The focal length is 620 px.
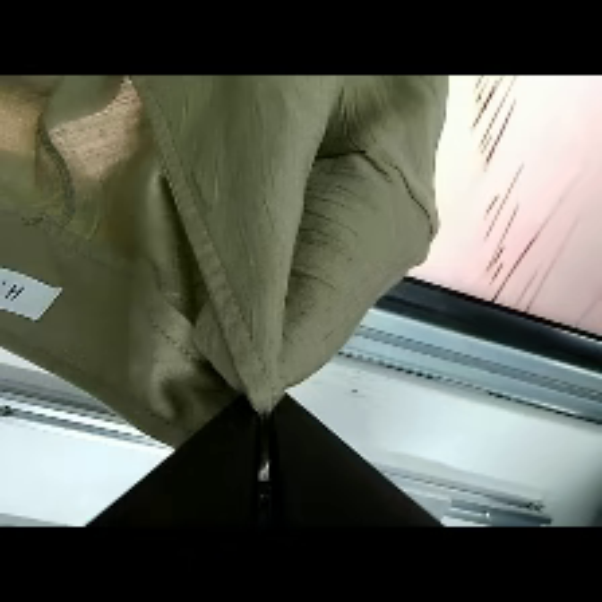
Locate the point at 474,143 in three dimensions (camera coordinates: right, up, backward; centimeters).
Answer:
(12.2, 11.0, -35.5)

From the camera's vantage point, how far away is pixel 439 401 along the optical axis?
0.437 meters

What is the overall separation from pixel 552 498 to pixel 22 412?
405mm

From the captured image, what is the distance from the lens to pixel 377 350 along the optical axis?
415 millimetres

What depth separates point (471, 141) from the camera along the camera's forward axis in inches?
13.92

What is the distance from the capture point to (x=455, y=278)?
1.295 ft

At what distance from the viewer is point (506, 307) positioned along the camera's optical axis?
0.406 meters

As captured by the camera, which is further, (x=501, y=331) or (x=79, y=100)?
(x=501, y=331)

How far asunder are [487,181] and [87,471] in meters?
0.336

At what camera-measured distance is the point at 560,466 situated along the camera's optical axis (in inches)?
18.53

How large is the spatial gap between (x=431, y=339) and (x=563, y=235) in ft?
0.337

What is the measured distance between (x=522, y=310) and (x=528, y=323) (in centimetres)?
1.1

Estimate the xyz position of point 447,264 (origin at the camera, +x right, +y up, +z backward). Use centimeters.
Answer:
(11.7, 4.4, -39.0)

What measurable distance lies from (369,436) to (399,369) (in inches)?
2.31

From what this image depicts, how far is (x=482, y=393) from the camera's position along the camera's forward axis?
17.14 inches

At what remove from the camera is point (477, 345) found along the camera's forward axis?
41.7 centimetres

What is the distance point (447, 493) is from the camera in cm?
47.7

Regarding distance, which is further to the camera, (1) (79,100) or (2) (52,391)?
(2) (52,391)

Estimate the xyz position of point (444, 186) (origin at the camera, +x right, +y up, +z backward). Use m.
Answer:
(0.108, 0.088, -0.366)

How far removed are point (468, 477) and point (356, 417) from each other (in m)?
0.108
